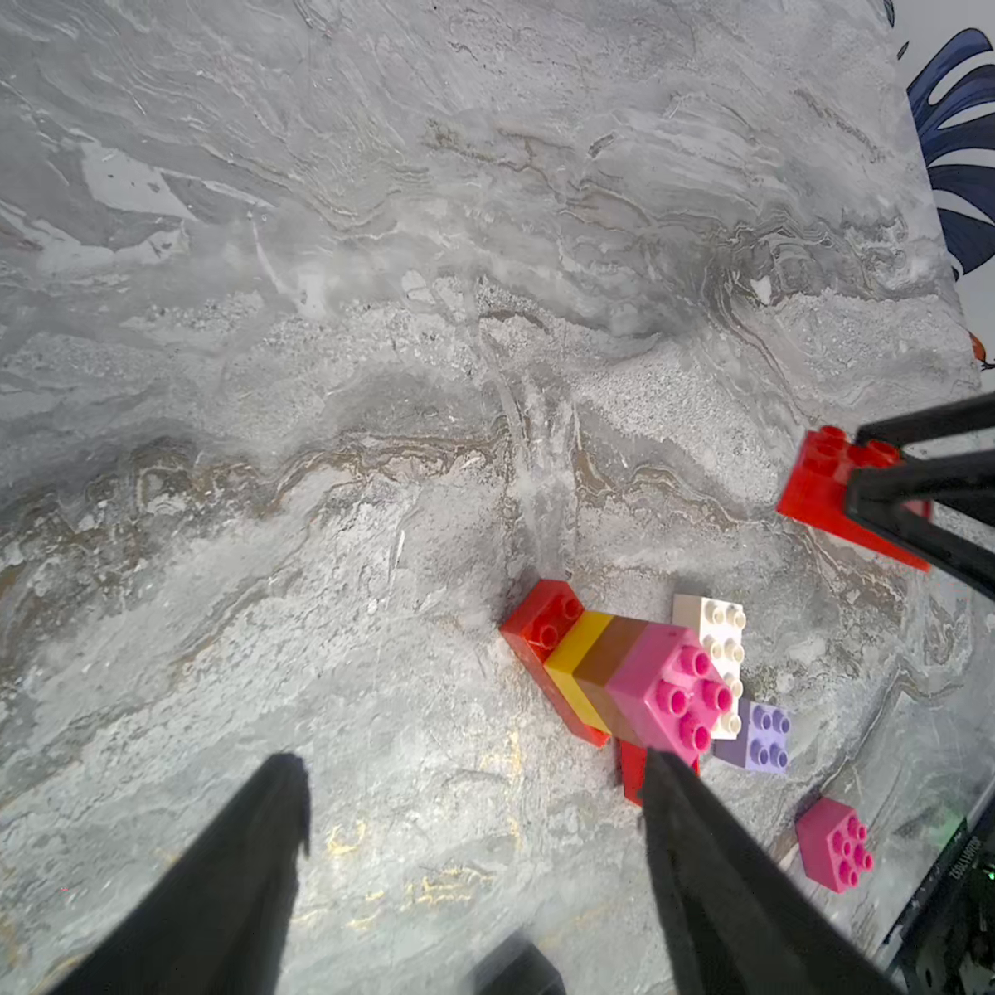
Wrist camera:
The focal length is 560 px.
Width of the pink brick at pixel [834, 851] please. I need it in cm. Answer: Maybe 3.9 centimetres.
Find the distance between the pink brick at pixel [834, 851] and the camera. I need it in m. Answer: Around 0.314 metres.
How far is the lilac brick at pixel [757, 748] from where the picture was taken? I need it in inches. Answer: Approximately 11.3 inches.
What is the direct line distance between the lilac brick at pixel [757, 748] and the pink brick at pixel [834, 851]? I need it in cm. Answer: That's roughly 9.2 centimetres.
